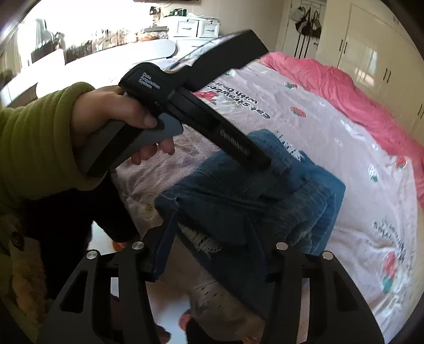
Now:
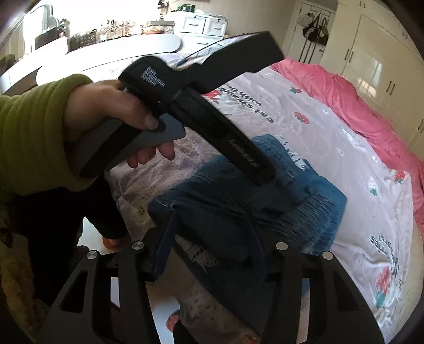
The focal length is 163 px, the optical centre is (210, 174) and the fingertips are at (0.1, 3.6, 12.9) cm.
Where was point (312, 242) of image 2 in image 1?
[309, 227]
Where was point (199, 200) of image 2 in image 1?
[201, 192]
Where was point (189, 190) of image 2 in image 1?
[191, 183]
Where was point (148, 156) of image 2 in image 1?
[150, 153]
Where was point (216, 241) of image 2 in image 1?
[217, 228]
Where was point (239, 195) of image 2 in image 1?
[237, 185]
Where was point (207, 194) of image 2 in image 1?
[208, 186]
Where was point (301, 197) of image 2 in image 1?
[297, 185]
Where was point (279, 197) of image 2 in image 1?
[276, 186]
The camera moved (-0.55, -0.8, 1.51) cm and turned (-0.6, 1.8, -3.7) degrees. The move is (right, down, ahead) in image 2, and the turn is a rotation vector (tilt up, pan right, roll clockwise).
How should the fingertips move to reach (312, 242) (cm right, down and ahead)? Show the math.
In image 1: (309, 227)
Lens distortion: too large to triangulate
Estimated depth: about 12.9 cm
Right of the camera: about 10.2 cm
Down from the camera: about 6.8 cm
From the fingertips = (right, down, depth) - fingertips = (10.2, 6.8, 12.9) - (0.1, 3.6, 12.9) = (10.1, 3.2, 0.0) cm
If I closed now, would that point be between the fingertips? no
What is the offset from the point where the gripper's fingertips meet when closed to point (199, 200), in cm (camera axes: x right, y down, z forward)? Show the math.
In image 1: (201, 192)
Lens distortion: too large to triangulate
Estimated depth: about 14.1 cm
Right of the camera = (x - centre x) * depth / focal length = (199 - 210) * 14.1 / 163 = -1.0 cm
Down from the camera = (y - centre y) * depth / focal length = (200 - 174) * 14.1 / 163 = 2.2 cm
From the fingertips = (right, down, depth) - fingertips = (-1.0, 2.2, 14.1) - (0.1, 3.6, 12.9) = (-1.1, -1.4, 1.2) cm
If I closed now, would that point be between the fingertips? maybe
